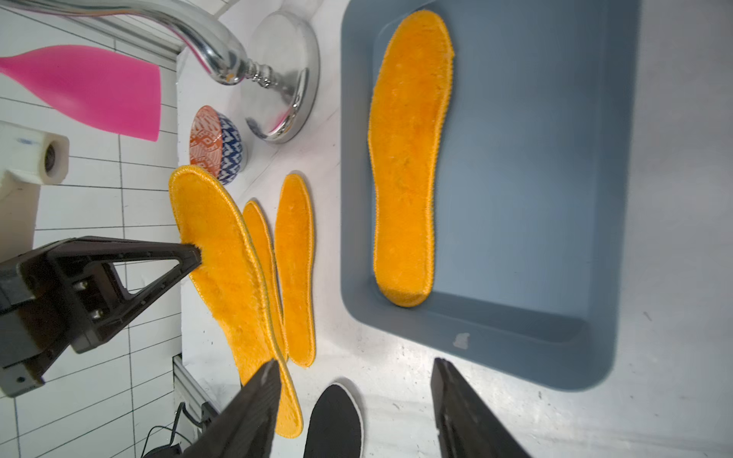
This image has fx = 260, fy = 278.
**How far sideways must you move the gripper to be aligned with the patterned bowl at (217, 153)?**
Left: 19.9 cm.

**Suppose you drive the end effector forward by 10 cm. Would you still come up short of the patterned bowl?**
Yes.

